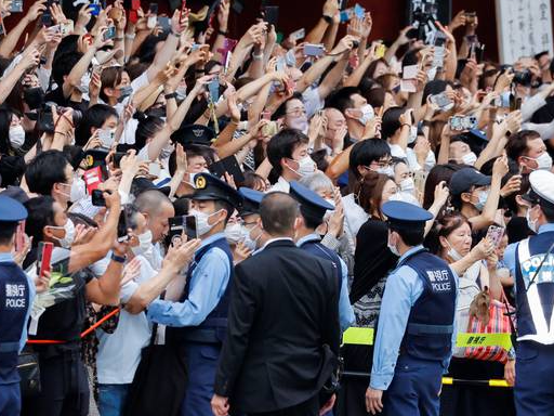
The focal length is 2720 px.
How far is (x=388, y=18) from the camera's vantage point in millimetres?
34026

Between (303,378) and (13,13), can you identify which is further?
(13,13)

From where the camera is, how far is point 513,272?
1664cm

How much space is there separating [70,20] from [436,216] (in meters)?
6.12

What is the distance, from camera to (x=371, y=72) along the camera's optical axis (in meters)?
26.5

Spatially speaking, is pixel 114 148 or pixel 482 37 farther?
pixel 482 37

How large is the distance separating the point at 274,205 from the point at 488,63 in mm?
15922

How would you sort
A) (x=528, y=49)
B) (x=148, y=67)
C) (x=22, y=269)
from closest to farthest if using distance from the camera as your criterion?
(x=22, y=269) → (x=148, y=67) → (x=528, y=49)

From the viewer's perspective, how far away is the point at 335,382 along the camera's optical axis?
1445 centimetres

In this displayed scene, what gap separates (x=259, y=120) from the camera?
20.9 m

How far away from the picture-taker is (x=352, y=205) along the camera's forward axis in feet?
59.6

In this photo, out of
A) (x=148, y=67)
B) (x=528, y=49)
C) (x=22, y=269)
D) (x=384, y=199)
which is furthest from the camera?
(x=528, y=49)

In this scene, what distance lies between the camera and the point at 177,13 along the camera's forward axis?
895 inches

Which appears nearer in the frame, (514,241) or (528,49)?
(514,241)

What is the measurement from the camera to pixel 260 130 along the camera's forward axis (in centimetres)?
2070

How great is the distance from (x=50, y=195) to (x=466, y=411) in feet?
12.7

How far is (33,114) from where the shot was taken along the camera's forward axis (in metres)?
19.4

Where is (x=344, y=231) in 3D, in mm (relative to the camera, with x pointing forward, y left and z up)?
(17717, -441, -152)

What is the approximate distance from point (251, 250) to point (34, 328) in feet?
10.2

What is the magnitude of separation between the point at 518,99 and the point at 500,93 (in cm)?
71

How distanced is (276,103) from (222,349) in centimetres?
907

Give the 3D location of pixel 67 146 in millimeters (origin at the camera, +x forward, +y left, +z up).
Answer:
(17755, 1366, 399)

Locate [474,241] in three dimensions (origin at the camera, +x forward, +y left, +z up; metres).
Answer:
(19.71, -1.43, -0.24)
